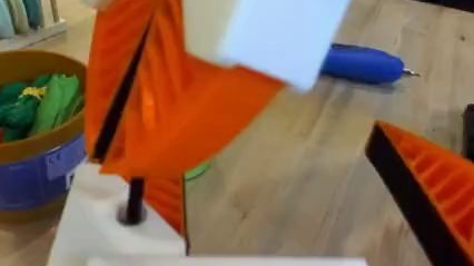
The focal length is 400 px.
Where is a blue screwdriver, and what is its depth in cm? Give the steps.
Position in the image: (363, 65)
Edges: (368, 83), (373, 49)
Size in pixels = √((373 − 368)² + (83 − 49)²) = 34 px
Physical size ≈ 4.6 cm
Depth = focal length × physical size ÷ size in pixels = 400 × 4.6 ÷ 34 = 54.1 cm
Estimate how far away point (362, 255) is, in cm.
33.9
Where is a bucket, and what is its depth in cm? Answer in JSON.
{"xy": [10, 177], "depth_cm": 29.4}
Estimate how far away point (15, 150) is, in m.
0.281
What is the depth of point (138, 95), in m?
0.133
